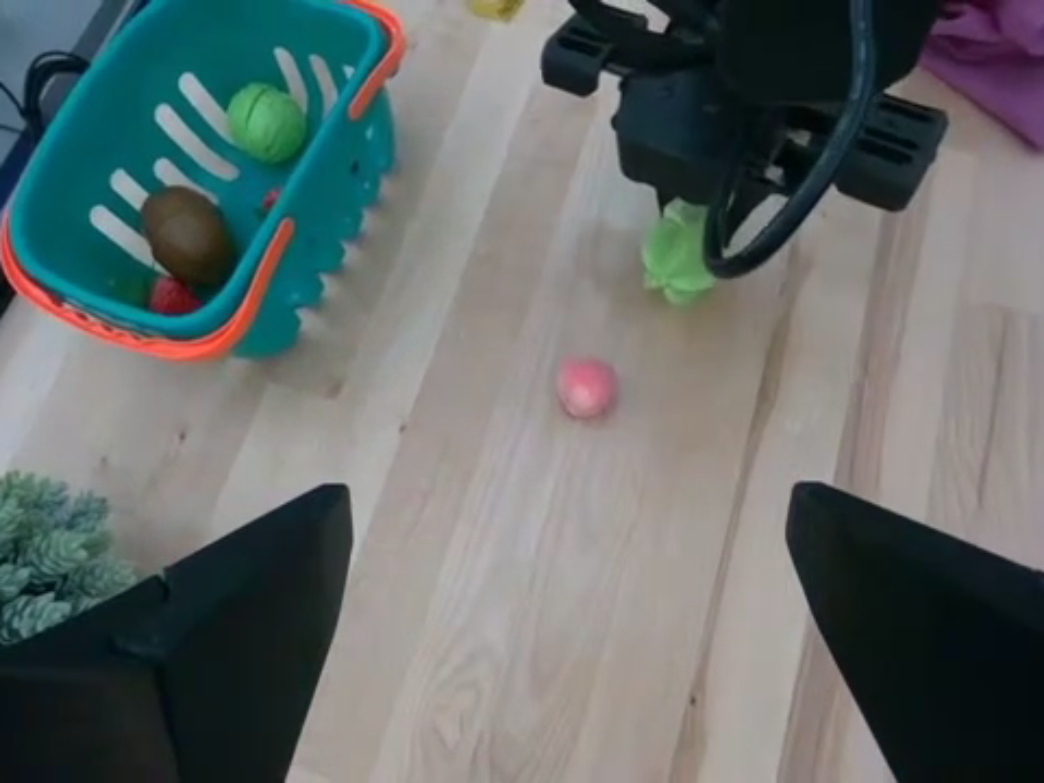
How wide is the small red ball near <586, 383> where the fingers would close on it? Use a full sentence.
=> Edge to edge, the small red ball near <586, 383> spans 1.3 inches.
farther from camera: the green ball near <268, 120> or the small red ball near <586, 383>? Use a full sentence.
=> Between the green ball near <268, 120> and the small red ball near <586, 383>, the one lying at greater depth is the green ball.
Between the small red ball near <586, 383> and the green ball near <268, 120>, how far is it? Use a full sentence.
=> Taking depth into account, the green ball near <268, 120> and the small red ball near <586, 383> are 10.6 inches apart.
